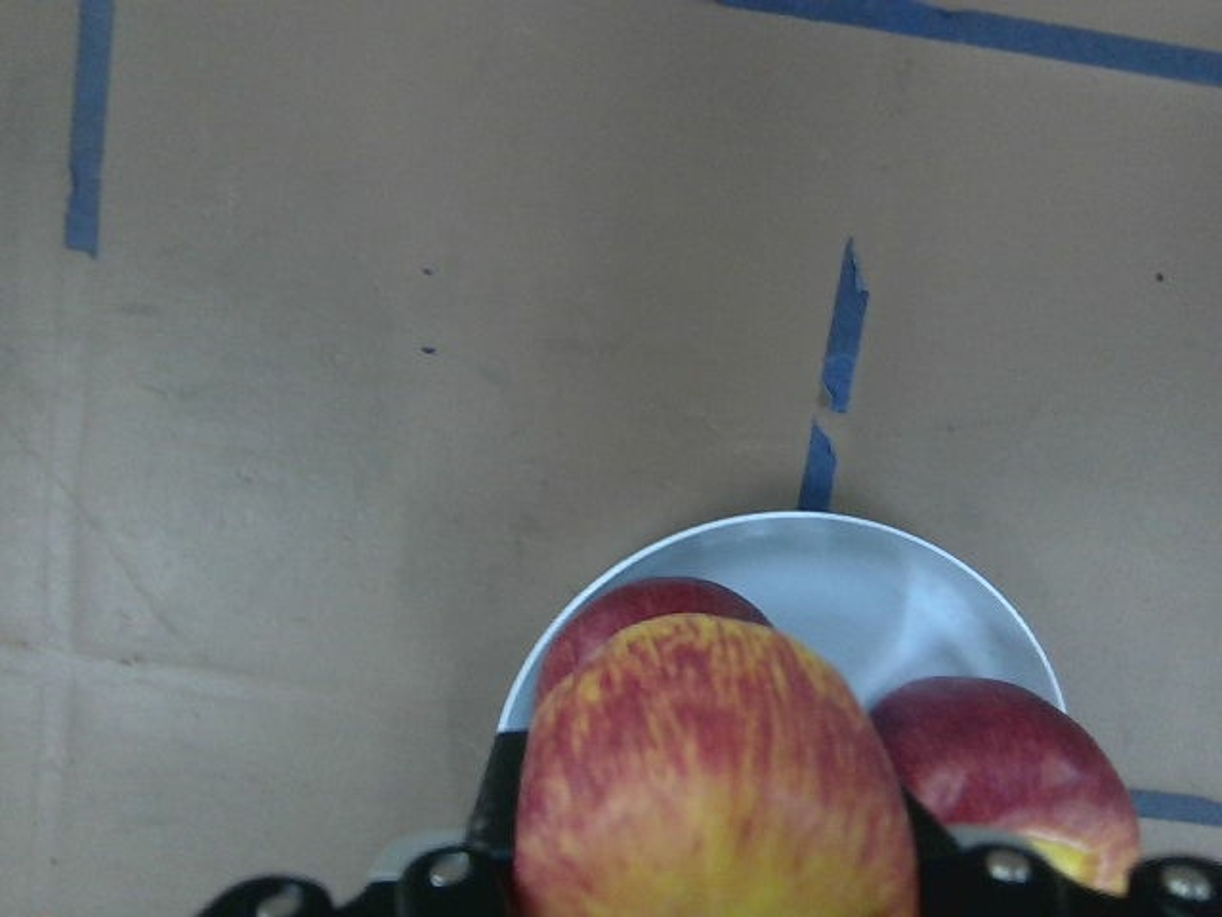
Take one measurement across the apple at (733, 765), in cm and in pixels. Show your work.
Actual span ≈ 5.1 cm
Edges: (524, 765), (888, 765)
Span in the image = 888 - 524 = 364 px
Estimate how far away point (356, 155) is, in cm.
26.3
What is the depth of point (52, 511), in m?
0.280
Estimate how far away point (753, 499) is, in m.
0.282
